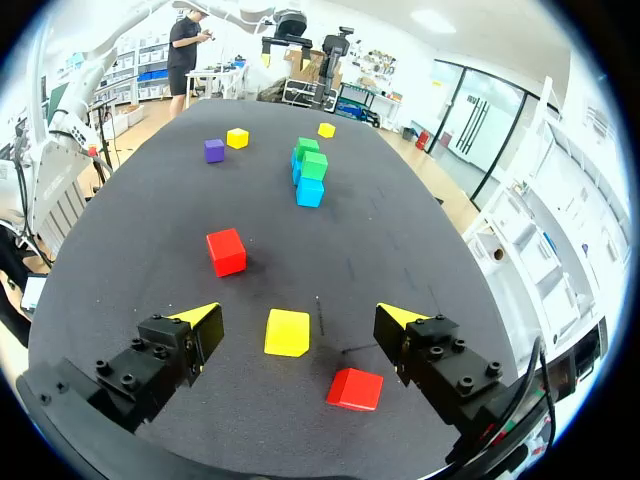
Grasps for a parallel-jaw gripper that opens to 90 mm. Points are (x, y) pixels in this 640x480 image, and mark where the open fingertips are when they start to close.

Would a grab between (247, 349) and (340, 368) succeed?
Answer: No

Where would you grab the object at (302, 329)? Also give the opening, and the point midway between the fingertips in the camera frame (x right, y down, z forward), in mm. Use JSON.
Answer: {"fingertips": [[252, 333], [315, 340]], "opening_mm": 52, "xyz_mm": [-18, 85, 157]}

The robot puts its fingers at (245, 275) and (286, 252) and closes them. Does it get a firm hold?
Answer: No

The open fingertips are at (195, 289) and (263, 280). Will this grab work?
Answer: No

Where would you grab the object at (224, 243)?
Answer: [[201, 265], [251, 251]]

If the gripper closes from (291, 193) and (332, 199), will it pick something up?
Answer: No

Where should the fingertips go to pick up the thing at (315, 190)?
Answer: [[291, 176], [328, 182]]

